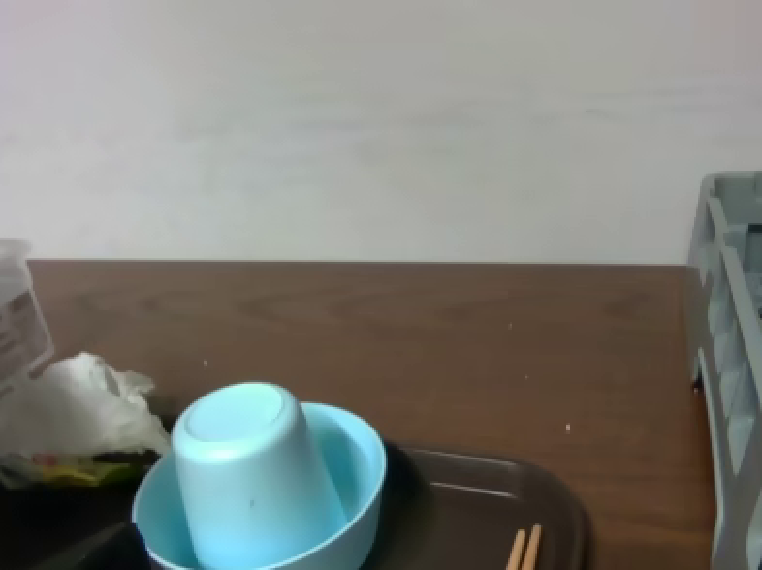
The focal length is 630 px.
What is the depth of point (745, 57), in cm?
49.7
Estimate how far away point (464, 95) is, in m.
0.56
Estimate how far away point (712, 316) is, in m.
0.36
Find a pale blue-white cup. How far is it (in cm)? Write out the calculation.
Position in the image: (262, 506)
Opposite edges: (227, 389), (276, 560)
Span in pixels = sqrt((276 - 227)^2 + (560 - 389)^2) = 178 px
True span: about 8.0 cm
Depth = focal length * true span / span in pixels = 630 * 8.0 / 178 = 28.3 cm
